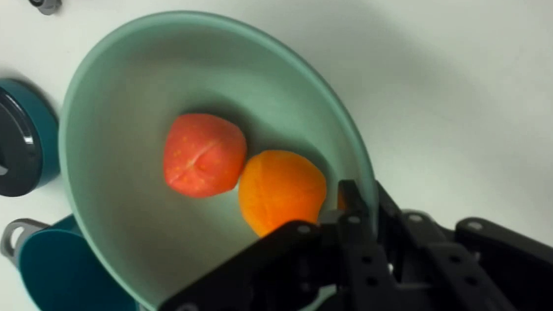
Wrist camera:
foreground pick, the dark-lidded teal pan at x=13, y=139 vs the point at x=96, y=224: point at x=96, y=224
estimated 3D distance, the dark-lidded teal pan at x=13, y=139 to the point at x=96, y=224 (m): 0.191
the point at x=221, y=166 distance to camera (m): 0.208
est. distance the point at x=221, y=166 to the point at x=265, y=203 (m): 0.034
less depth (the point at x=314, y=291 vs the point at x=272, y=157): point at x=314, y=291
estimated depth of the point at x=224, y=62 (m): 0.191
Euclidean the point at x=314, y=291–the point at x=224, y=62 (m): 0.125
